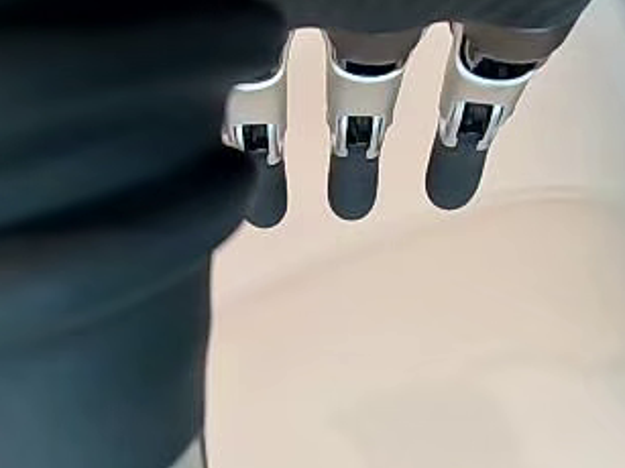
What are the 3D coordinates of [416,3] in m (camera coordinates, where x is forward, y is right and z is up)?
(0.080, 0.013, 0.029)

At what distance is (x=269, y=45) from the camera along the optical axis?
63 millimetres

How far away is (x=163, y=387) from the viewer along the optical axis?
0.063 meters

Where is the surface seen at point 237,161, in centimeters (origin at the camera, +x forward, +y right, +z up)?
(6.6, -0.8, 0.7)

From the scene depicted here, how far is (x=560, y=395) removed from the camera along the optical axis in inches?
11.32

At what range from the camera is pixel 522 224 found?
33.2 centimetres

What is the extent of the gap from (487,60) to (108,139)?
0.096 meters

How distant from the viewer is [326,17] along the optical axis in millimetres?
77

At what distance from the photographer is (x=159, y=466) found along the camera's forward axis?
65mm

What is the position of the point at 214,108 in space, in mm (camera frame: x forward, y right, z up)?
(61, -10, 12)

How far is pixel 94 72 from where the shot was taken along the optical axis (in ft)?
0.159

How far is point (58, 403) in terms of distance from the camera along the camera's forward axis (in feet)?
0.183

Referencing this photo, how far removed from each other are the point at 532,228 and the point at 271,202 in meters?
0.210

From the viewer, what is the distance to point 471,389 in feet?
0.956

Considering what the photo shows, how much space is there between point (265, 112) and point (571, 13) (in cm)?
6.9

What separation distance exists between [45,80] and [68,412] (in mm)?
30
